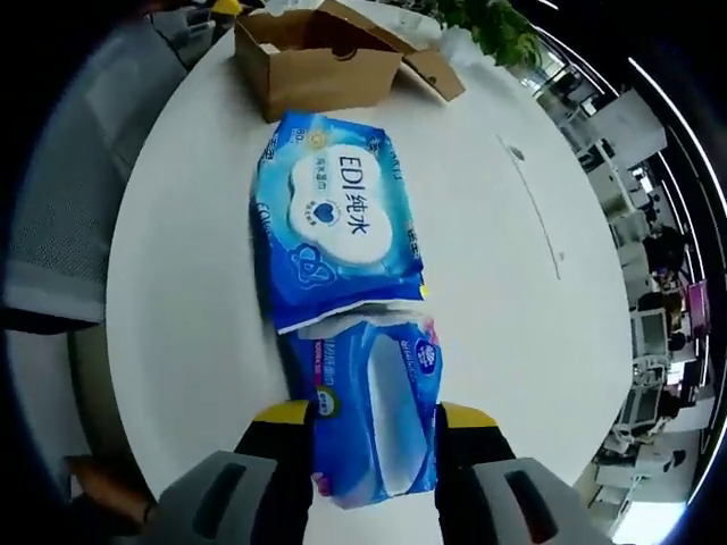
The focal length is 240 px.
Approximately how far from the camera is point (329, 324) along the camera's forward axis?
13.5 cm

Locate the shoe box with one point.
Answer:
(319, 60)

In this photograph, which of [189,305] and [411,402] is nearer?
[411,402]

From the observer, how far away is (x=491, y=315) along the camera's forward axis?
231 mm

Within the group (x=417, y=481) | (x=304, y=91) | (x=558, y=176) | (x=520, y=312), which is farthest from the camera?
(x=558, y=176)

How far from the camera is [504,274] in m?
0.251

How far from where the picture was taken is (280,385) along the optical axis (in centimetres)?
15.5

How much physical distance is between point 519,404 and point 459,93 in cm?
45.8

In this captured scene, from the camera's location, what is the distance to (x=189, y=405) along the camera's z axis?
4.99 inches

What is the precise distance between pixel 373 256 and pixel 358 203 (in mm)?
41

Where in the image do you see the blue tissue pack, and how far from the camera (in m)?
(373, 403), 0.115 m

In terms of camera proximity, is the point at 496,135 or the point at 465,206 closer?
the point at 465,206

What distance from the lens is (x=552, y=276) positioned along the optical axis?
11.46 inches

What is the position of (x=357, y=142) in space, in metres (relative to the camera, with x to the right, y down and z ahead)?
(-0.015, -0.134, 0.185)

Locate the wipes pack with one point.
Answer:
(336, 219)

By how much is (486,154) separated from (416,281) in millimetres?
292

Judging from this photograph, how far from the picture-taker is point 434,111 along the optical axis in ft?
0.952

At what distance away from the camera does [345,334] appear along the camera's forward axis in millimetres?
128

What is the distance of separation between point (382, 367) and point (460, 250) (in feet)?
0.536

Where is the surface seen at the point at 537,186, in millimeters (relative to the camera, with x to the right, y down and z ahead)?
(305, -197, 342)
